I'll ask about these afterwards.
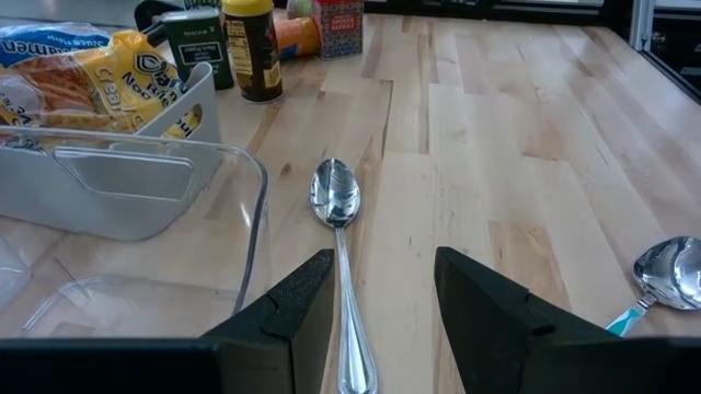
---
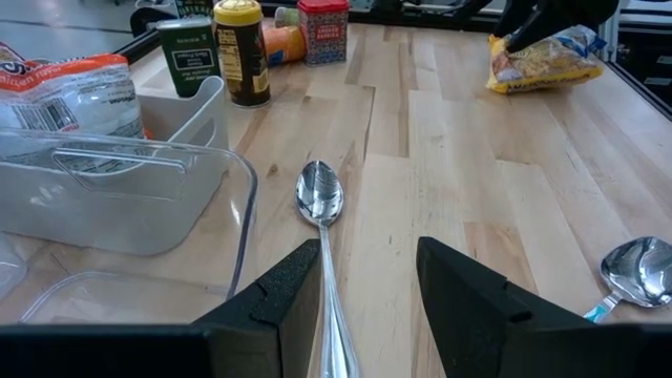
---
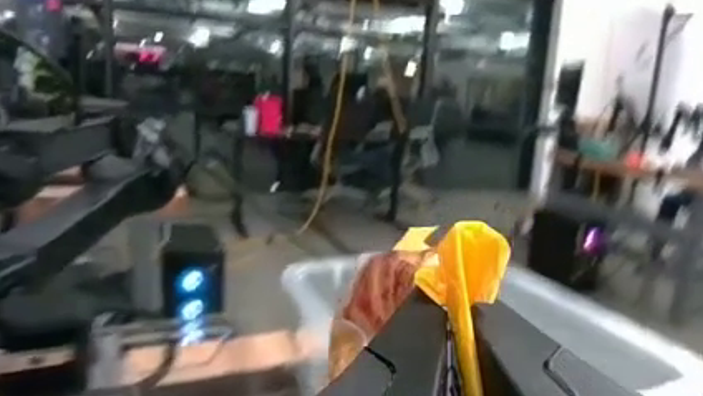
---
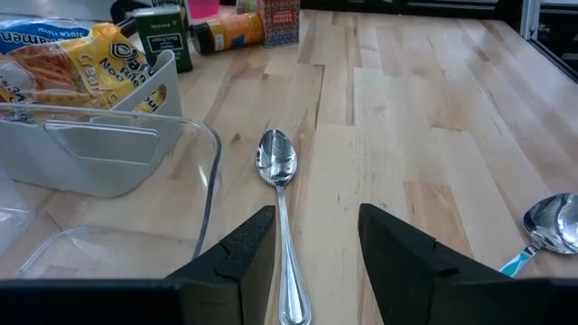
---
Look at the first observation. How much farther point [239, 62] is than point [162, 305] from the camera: 16 cm.
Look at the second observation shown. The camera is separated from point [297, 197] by 28 cm.
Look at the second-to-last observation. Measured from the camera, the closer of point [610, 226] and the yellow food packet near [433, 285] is the yellow food packet near [433, 285].
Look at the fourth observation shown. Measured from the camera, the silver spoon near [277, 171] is 26 cm away.
